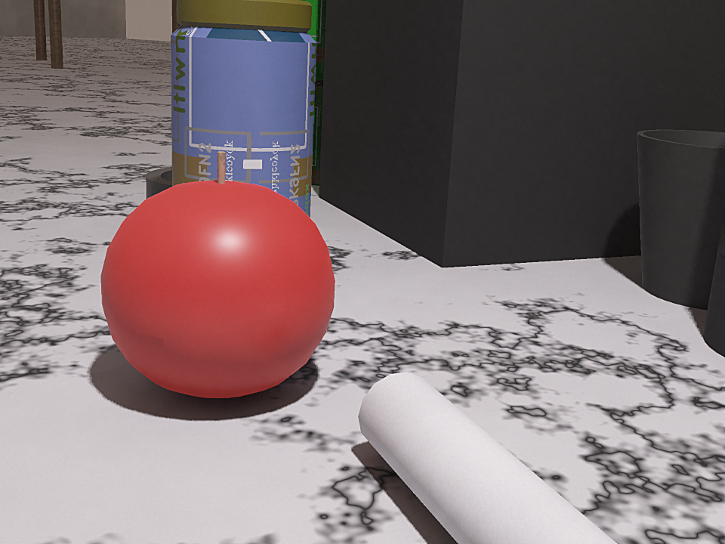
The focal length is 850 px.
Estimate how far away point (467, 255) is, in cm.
46.7
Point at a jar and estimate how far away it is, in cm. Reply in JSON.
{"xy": [244, 94], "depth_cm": 40.8}
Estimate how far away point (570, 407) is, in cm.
29.4
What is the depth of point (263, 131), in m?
0.415
